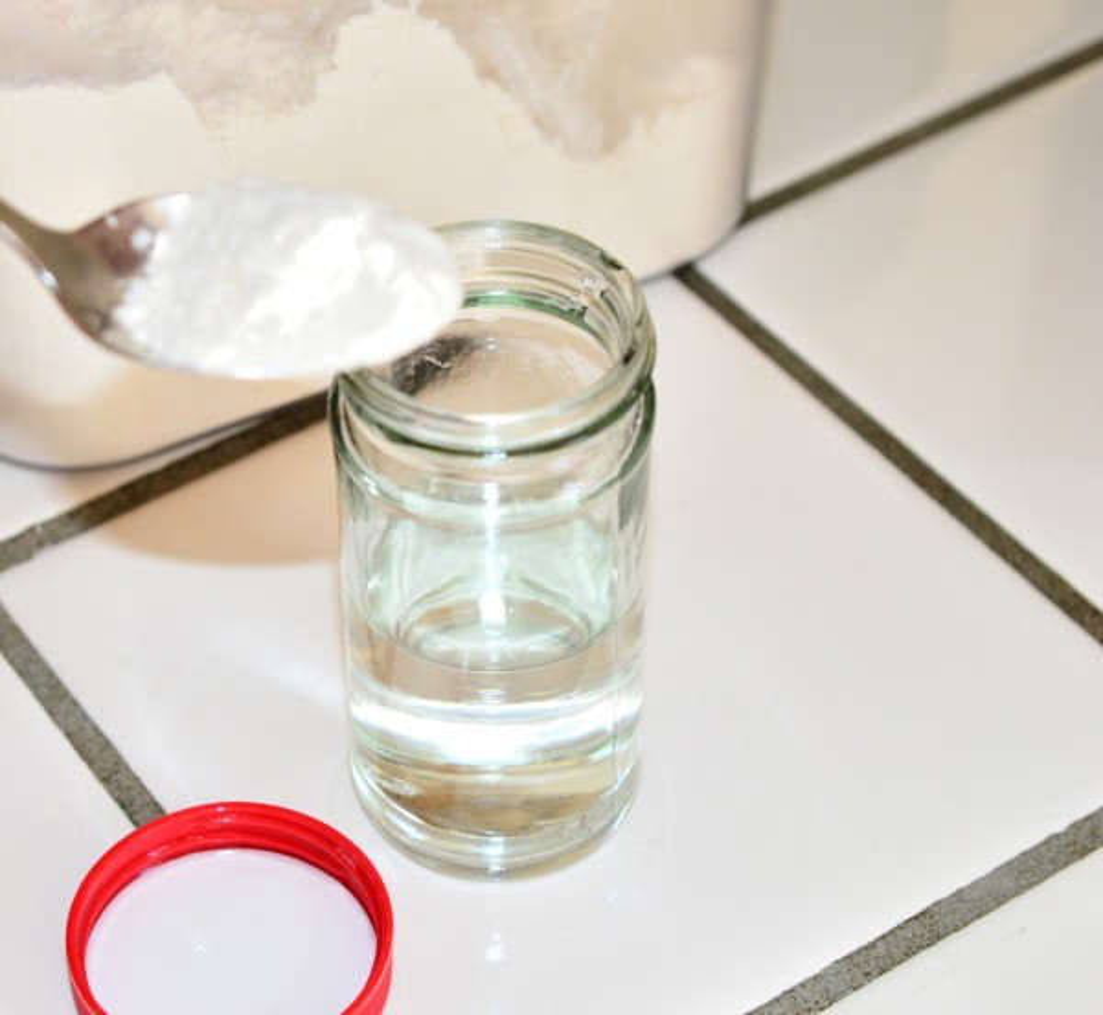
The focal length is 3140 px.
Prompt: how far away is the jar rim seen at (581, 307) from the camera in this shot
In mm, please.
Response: 500 mm

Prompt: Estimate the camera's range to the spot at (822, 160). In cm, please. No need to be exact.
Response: 64 cm

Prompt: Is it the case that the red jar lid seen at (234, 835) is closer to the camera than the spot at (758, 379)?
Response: yes

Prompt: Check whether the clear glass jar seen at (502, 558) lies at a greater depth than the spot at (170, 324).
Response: yes

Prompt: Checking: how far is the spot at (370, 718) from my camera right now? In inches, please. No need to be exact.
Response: 20 in

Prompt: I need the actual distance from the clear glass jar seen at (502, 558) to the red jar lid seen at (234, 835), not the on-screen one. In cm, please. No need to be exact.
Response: 7 cm

